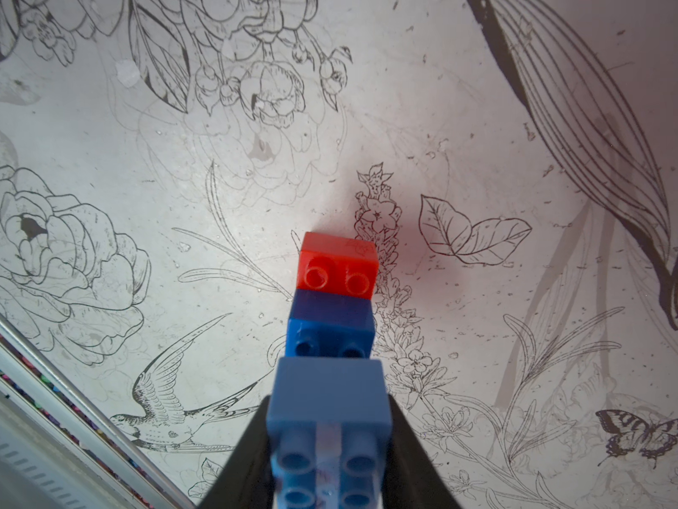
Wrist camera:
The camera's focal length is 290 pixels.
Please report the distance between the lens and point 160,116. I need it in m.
approximately 0.143 meters

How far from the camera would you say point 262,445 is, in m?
approximately 0.073 meters

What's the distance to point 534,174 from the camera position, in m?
approximately 0.155 meters

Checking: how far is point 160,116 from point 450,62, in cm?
approximately 14.5 centimeters

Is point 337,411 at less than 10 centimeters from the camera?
yes

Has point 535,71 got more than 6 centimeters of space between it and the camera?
yes

